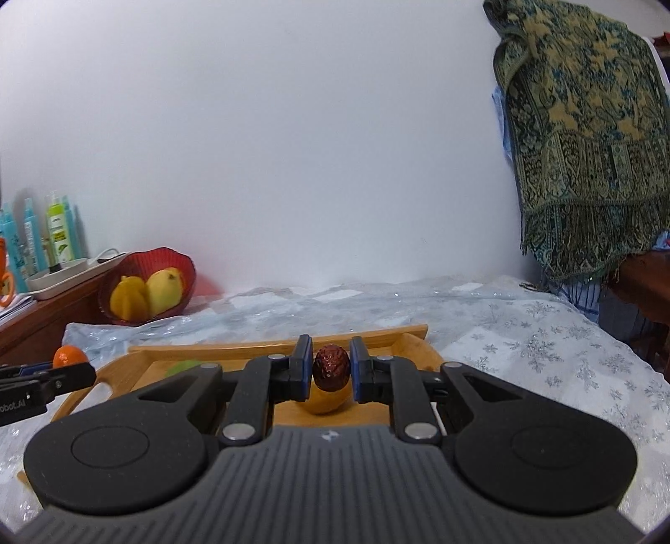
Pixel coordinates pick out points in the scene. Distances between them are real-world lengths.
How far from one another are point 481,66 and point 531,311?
1.728ft

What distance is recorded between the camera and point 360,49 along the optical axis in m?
0.538

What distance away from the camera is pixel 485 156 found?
22.96 inches

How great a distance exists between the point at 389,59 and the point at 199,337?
637 millimetres

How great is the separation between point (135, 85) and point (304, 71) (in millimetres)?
444

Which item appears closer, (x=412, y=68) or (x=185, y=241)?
(x=412, y=68)

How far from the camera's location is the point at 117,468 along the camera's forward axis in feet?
0.123

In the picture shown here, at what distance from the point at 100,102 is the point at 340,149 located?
2.242 ft

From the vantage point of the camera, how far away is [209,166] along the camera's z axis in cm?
62.8

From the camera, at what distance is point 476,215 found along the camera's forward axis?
62.1cm

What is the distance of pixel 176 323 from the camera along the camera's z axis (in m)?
0.463

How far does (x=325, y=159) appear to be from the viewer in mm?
612

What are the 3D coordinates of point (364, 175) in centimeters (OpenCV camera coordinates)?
(6.7, -18.8, 61.6)

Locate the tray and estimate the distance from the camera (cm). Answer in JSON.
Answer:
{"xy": [268, 346], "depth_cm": 33.8}

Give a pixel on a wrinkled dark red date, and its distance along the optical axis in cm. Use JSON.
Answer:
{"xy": [331, 367], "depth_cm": 12.3}

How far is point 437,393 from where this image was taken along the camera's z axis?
8.6 centimetres

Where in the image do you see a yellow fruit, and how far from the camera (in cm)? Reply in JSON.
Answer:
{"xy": [327, 403], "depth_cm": 23.0}

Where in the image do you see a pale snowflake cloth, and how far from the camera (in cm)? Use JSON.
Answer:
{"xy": [545, 343], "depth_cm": 29.8}

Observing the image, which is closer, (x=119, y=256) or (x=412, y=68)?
(x=412, y=68)

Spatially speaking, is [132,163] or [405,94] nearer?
[405,94]

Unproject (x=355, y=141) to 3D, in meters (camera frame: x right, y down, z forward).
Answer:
(0.048, -0.257, 0.597)
